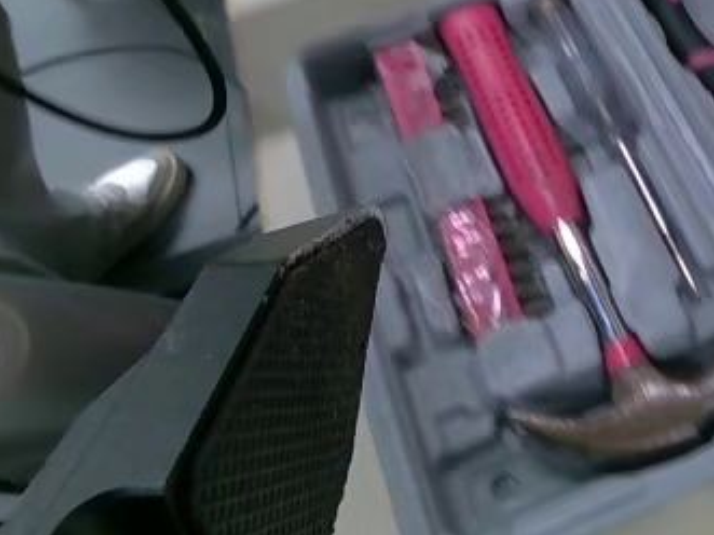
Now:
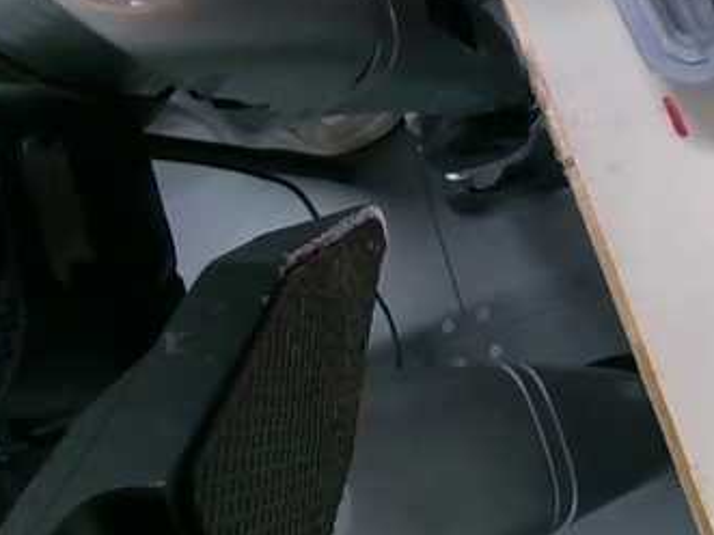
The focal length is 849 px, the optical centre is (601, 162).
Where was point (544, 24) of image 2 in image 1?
hidden
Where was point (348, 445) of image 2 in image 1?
on the gripper
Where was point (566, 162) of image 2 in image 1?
out of view
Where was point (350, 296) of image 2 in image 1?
on the gripper
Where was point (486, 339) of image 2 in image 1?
out of view
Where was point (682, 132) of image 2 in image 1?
out of view
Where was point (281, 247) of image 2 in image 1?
on the gripper
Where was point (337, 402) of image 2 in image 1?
on the gripper
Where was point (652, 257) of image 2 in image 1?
out of view
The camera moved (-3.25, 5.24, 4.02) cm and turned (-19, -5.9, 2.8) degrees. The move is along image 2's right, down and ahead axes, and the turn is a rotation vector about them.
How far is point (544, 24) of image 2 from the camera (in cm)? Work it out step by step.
Same point in image 1: hidden, so can't triangulate
Depth ≈ 23.1 cm
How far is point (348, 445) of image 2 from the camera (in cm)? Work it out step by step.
Same point in image 1: it moves with the camera, so can't triangulate
Depth ≈ 8.7 cm
